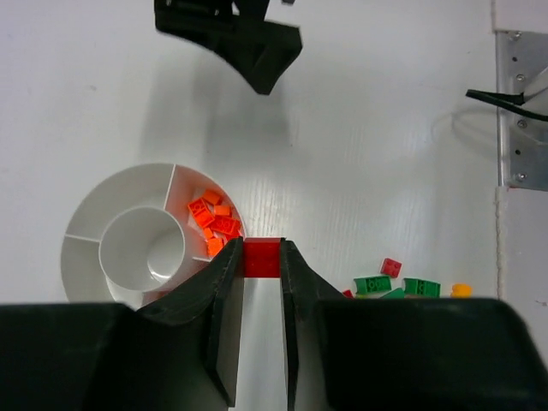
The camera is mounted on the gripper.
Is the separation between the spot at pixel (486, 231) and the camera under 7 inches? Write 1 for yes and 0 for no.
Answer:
0
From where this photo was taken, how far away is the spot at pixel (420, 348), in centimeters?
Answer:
I'd estimate 3.1 centimeters.
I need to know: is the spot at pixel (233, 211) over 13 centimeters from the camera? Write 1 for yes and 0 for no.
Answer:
1
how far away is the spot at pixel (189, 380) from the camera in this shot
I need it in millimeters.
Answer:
Its depth is about 65 millimeters.
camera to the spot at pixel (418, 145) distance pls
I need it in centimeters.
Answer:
Its depth is about 38.4 centimeters.
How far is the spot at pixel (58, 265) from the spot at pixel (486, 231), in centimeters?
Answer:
The distance is about 45.9 centimeters.
